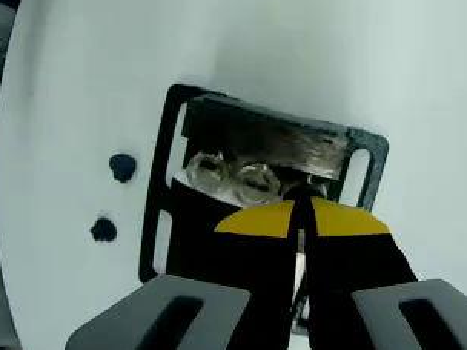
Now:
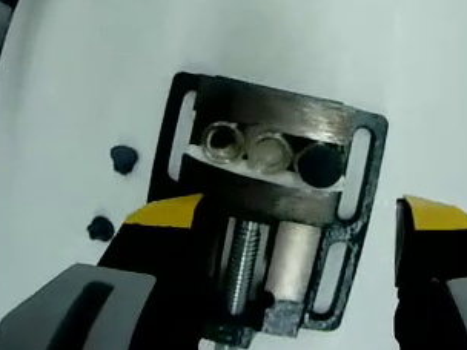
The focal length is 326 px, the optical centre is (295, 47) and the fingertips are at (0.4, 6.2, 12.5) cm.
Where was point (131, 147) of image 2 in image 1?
[130, 156]
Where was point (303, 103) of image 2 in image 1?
[293, 134]
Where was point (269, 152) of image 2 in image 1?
[256, 183]
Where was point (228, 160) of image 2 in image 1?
[214, 188]
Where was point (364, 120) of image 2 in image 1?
[364, 140]
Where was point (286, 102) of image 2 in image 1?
[276, 132]
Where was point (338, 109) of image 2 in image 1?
[329, 141]
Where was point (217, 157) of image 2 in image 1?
[203, 185]
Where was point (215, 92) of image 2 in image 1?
[204, 119]
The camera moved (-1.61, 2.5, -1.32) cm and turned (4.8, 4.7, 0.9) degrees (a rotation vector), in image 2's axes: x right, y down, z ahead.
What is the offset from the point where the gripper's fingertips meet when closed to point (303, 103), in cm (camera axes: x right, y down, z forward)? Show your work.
Same point in image 1: (293, 134)
Lens distortion: small
With the camera's turn undone = (293, 134) rotated by (-4.8, -4.7, -0.9) degrees = (267, 165)
Disparity in y = 165 - 103 = 62 px
Pixels from centre = 165 - 47 = 118 px
Depth = (focal length * move down - pixels from centre * move ahead) / disparity = (326 * 2.5 - 118 * (-1.32)) / 62 = (815 - (-155.76)) / 62 = 970.76 / 62 = 15.7 cm
Right of the camera = (x - centre x) * depth / focal length = (303 - 295) * 15.7 / 326 = 0.4 cm
Down from the camera = (y - centre y) * depth / focal length = (103 - 47) * 15.7 / 326 = 2.7 cm
Offset = (right, down, depth) - fingertips = (0.4, 2.7, 15.7) - (0.4, 6.2, 12.5) = (0.0, -3.5, 3.2) cm
Between the fingers? no
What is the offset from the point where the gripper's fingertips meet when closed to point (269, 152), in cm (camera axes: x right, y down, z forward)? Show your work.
Same point in image 1: (256, 183)
Lens distortion: too large to triangulate
Depth by eye: about 14.3 cm
Right of the camera: about -1.2 cm
Down from the camera: about 4.8 cm
Offset = (right, down, depth) - fingertips = (-1.2, 4.8, 14.3) - (0.4, 6.2, 12.5) = (-1.6, -1.4, 1.8) cm
Between the fingers? no
